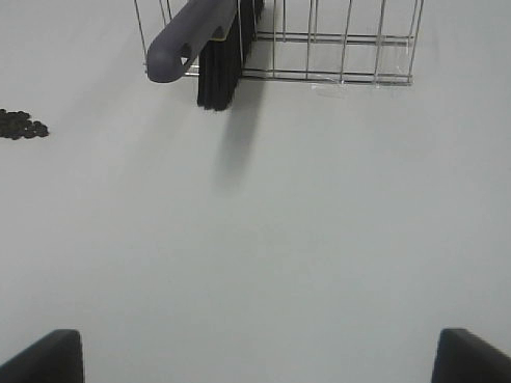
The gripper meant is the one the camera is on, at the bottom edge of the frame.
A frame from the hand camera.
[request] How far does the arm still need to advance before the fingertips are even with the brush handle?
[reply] 0.365 m.
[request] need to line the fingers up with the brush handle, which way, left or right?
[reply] Left.
